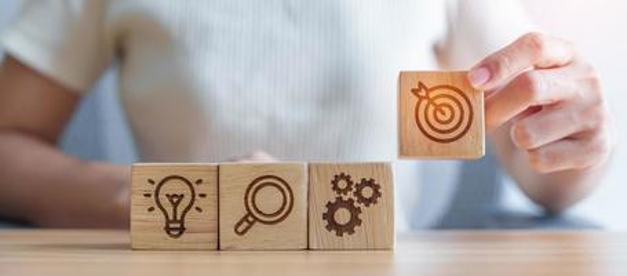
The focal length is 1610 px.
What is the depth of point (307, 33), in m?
1.17
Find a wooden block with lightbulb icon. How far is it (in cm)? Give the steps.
Location: (174, 207)
Opposite edges: (131, 214), (217, 199)
Size in pixels = sqrt((217 - 131)^2 + (214 - 199)^2) = 87 px
Actual size ≈ 4.4 cm
Distance from the camera = focal length * actual size / size in pixels = 1610 * 4.4 / 87 = 81.4 cm
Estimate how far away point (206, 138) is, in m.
1.17
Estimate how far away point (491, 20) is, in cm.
120.3
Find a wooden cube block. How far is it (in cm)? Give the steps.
Location: (440, 116)
Opposite edges: (401, 72), (477, 156)
Size in pixels = sqrt((477 - 401)^2 + (156 - 72)^2) = 113 px
Actual size ≈ 6.0 cm
Distance from the camera = focal length * actual size / size in pixels = 1610 * 6.0 / 113 = 85.5 cm
